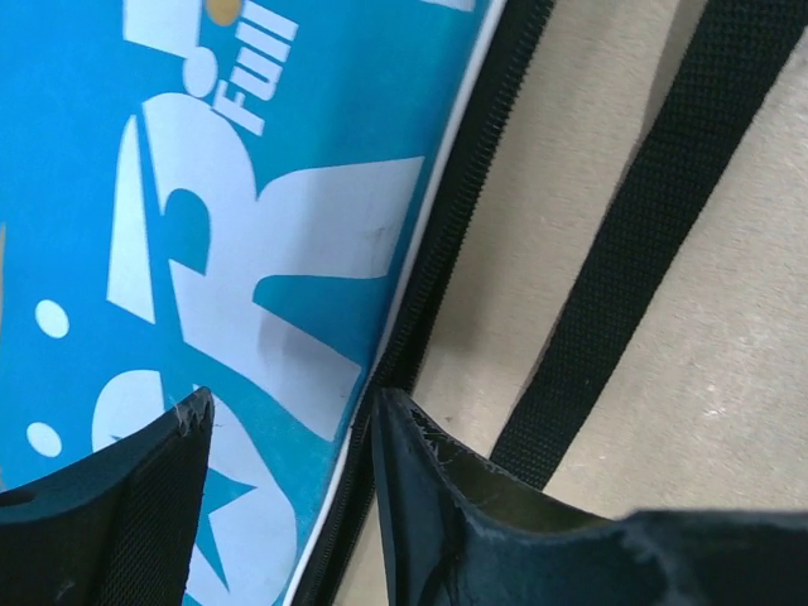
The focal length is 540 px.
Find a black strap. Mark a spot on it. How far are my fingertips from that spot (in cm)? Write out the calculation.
Where the fingertips would meet: at (303, 400), depth: about 14.8 cm
Black strap: at (750, 30), depth: about 11.7 cm
Forward = object depth - fingertip depth = 11.7 - 14.8 = -3.1 cm
Right of the fingertips: about 9.9 cm
Down from the fingertips: about -8.5 cm
Distance = sqrt(forward^2 + right^2 + down^2) = sqrt((-3.1)^2 + 9.9^2 + (-8.5)^2) = 13.4 cm
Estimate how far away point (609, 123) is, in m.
0.134
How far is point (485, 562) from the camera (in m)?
0.064
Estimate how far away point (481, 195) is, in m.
0.151
